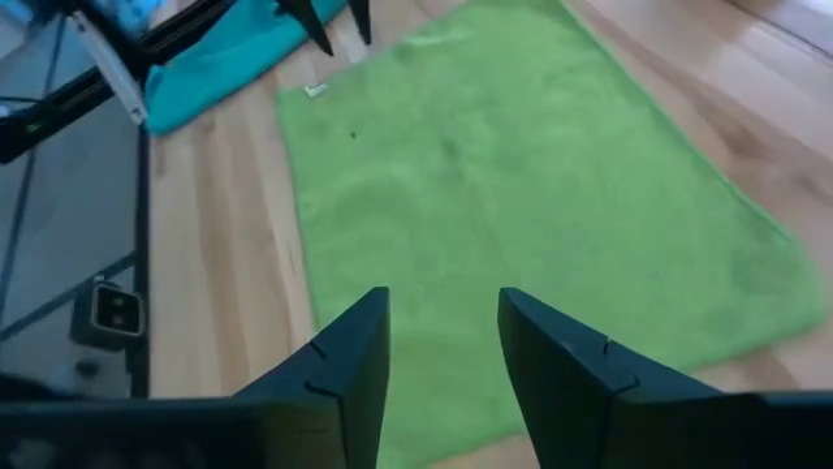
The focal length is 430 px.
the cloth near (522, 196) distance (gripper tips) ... 8.9 inches
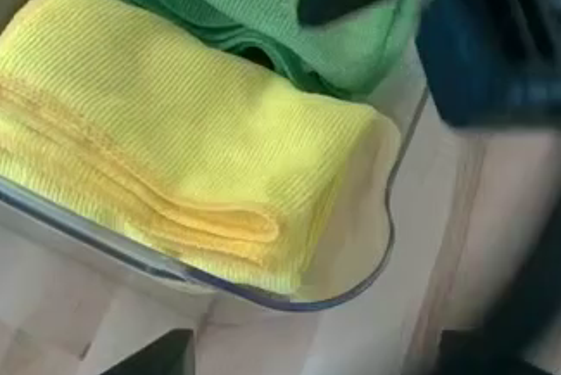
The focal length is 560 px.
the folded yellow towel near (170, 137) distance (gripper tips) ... 5.3 inches
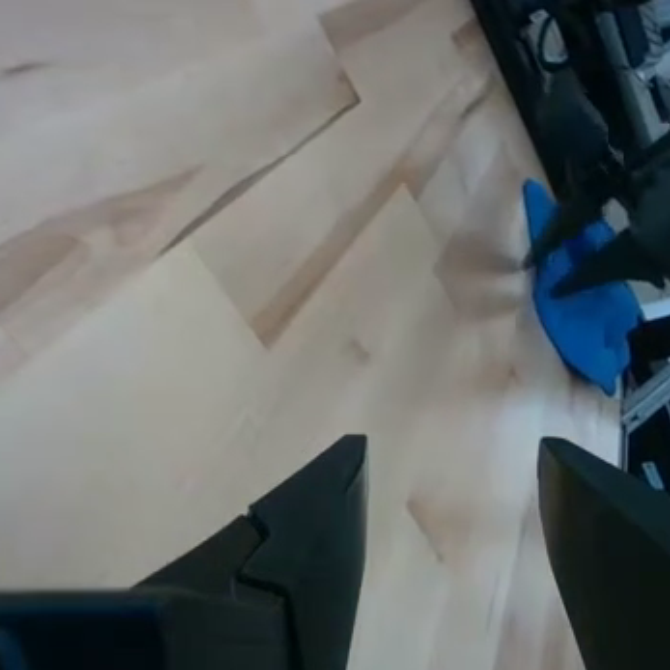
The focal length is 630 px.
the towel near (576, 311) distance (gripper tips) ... 14.8 inches
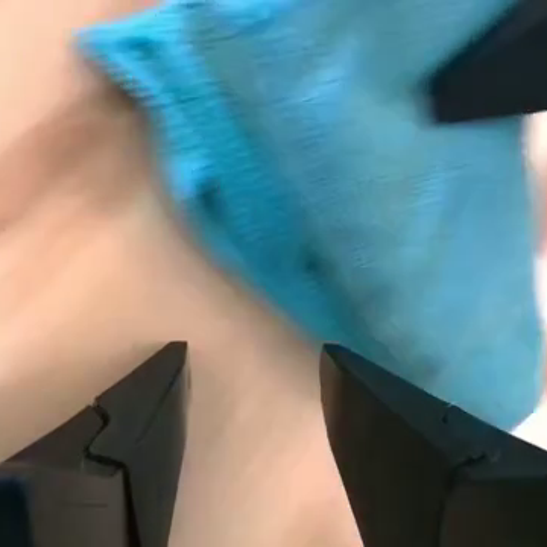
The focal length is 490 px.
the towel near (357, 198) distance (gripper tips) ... 1.7 inches
